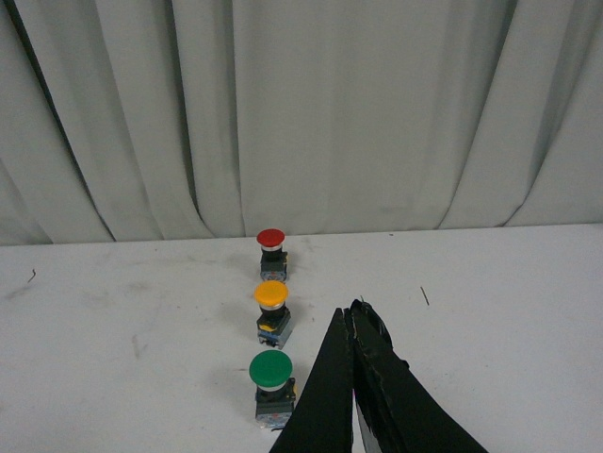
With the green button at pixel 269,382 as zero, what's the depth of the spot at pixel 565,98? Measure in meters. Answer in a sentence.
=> The spot at pixel 565,98 sits deeper in the scene than the green button at pixel 269,382, by 0.193 m.
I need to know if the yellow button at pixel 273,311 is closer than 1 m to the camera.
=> yep
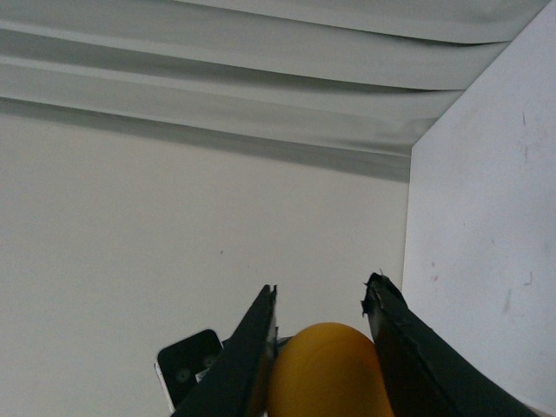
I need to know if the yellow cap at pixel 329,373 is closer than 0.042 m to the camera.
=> nope
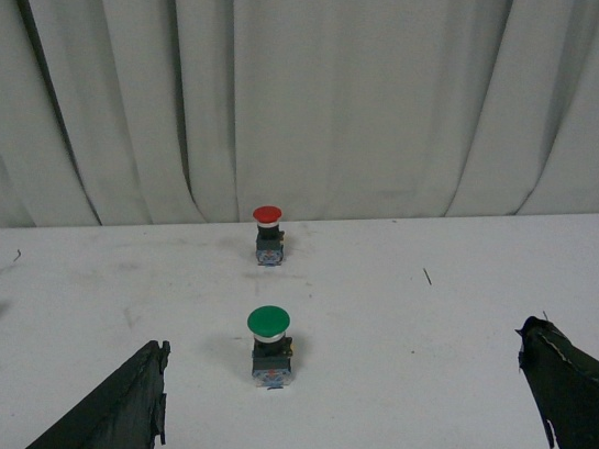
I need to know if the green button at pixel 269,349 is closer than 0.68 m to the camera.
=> yep
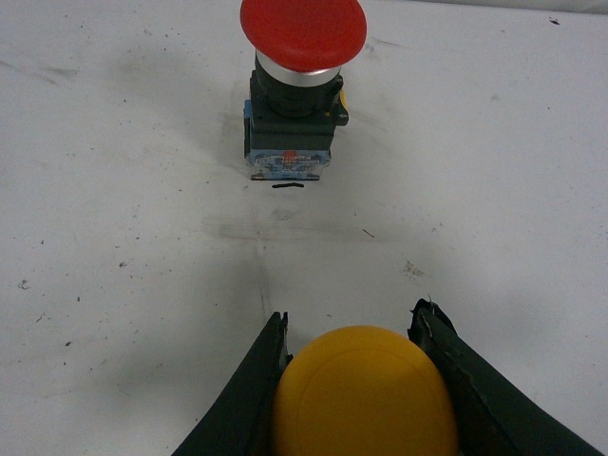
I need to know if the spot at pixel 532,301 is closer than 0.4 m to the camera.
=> yep
